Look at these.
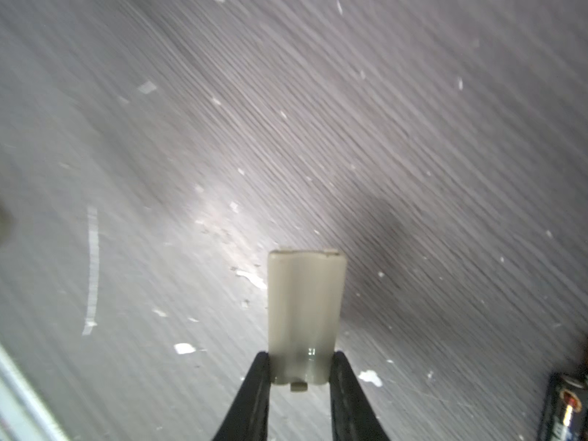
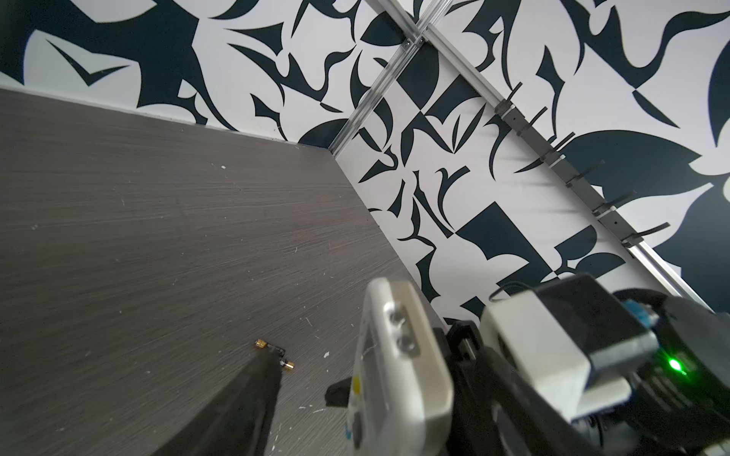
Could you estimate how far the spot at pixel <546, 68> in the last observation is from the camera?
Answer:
58.8 centimetres
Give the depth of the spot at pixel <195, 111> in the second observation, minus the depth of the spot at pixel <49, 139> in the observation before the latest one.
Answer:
37.9 centimetres
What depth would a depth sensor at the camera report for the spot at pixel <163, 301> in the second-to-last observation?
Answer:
14.6 centimetres
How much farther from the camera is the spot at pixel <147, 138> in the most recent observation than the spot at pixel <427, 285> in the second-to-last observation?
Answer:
31.9 centimetres
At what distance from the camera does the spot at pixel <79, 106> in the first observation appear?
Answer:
14.9 centimetres
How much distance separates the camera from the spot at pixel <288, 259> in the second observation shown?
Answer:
47.8 centimetres
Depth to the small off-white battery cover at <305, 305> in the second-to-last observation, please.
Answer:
7.9 centimetres
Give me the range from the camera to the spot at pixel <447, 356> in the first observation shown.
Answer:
11.2 centimetres
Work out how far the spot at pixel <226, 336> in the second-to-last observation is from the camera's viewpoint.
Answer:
13.8 centimetres
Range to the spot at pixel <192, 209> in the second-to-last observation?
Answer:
13.7 centimetres
